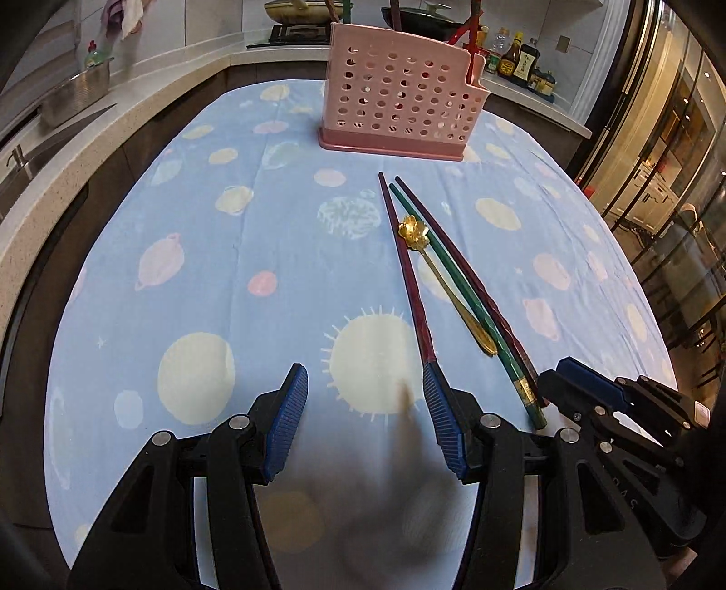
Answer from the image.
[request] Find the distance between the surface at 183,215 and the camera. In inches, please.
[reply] 7.6in
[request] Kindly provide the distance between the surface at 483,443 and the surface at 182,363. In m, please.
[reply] 0.153m
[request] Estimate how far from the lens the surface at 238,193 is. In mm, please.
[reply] 214mm
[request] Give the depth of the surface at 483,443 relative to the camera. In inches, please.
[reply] 2.8in
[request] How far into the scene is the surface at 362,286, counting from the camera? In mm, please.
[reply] 181mm
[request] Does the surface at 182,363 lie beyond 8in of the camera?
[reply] No
